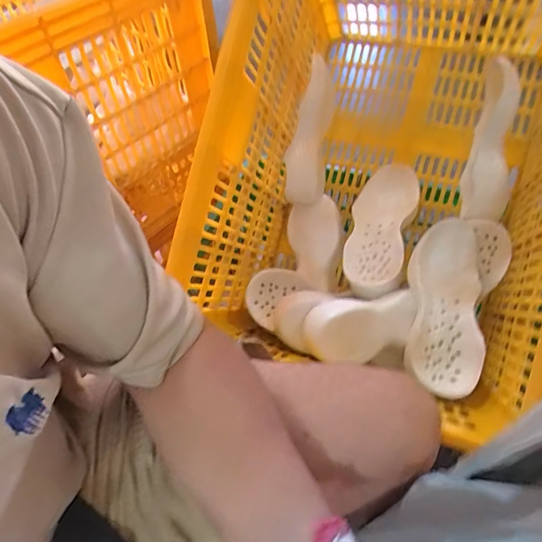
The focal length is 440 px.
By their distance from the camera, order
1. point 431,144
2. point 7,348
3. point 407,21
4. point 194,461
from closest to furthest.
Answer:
point 7,348 → point 194,461 → point 407,21 → point 431,144

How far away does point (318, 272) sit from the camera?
0.908 meters

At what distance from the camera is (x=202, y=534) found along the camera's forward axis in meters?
0.360

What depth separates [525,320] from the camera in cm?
56.2

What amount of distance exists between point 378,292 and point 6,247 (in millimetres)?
603

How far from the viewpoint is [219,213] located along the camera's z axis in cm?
63.9

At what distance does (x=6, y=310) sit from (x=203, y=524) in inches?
9.78

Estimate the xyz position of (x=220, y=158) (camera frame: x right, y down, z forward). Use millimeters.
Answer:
(-71, -158, 619)

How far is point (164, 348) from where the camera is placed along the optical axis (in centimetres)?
31.9

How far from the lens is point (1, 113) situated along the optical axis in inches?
7.98

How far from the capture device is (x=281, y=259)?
951 millimetres

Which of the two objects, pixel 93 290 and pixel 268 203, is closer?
pixel 93 290

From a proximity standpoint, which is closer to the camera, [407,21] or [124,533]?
[124,533]

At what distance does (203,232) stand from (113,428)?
312 mm

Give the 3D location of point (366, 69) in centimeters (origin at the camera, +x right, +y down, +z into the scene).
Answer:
(20.0, -42.1, 91.8)

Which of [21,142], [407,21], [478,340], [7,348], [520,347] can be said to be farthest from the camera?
[407,21]

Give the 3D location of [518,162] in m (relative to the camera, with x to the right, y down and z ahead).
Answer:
(0.525, -0.231, 0.935)

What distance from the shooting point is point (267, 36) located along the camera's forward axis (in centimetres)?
63.8

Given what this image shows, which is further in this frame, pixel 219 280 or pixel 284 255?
pixel 284 255

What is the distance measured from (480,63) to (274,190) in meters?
0.682

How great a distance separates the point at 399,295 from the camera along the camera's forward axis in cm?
71.3

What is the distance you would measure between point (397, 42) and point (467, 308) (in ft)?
1.804

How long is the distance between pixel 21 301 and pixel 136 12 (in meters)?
0.616
